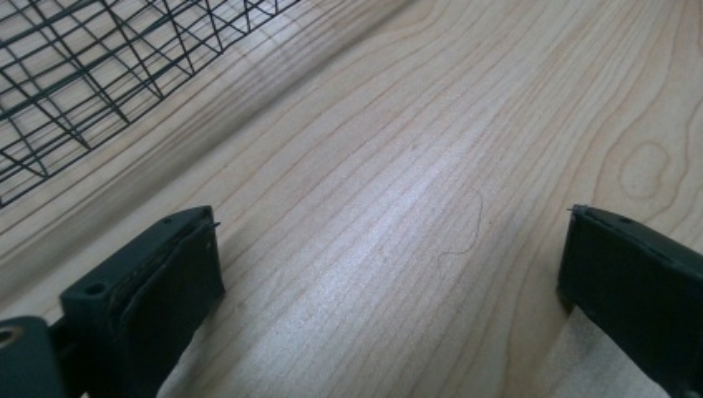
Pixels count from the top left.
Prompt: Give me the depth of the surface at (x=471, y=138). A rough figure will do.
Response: 12 cm.

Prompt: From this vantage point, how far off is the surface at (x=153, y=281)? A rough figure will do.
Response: 6 cm.

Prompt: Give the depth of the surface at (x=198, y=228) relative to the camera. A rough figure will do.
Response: 8 cm.

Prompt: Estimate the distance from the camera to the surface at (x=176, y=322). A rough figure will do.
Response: 7 cm.

